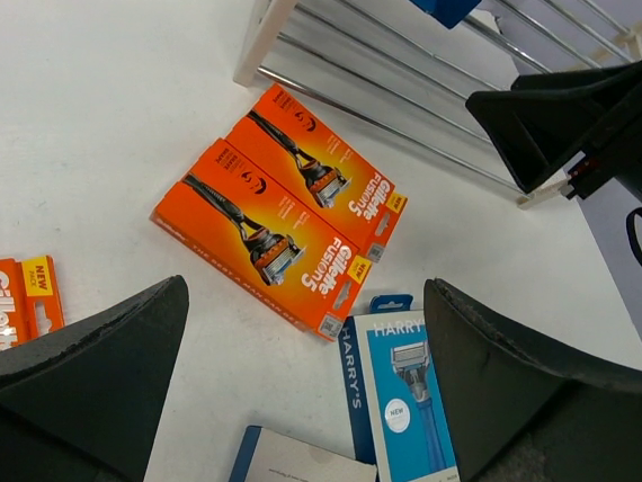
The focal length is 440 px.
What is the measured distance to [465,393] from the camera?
4.22 inches

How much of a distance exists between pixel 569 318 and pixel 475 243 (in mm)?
192

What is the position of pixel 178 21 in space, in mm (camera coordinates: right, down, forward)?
(-150, -231, 460)

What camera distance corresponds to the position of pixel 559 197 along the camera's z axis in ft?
2.342

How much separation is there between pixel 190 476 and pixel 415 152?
43.9cm

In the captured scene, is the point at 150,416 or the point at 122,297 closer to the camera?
the point at 150,416

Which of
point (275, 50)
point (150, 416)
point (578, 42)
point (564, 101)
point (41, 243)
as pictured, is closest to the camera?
point (150, 416)

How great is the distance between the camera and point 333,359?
0.428 metres

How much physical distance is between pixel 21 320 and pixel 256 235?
186 millimetres

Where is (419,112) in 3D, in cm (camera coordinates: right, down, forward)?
(13.5, -17.7, 60.4)

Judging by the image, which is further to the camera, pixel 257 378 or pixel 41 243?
pixel 257 378

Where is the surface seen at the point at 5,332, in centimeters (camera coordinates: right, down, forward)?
(-20.8, 6.0, 29.0)

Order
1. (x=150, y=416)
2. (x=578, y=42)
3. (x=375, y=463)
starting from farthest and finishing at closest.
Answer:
1. (x=578, y=42)
2. (x=375, y=463)
3. (x=150, y=416)

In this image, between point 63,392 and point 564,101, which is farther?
point 564,101

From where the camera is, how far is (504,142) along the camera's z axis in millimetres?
294

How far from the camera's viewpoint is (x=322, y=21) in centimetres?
53.1

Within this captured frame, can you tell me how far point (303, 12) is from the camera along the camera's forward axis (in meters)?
0.523

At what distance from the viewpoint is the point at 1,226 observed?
32.9 centimetres

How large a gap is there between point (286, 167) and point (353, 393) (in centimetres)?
22.6

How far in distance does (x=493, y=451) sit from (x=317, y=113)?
467mm

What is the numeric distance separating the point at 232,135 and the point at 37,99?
0.165 m

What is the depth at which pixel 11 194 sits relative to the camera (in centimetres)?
33.8

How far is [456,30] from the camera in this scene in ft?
2.350
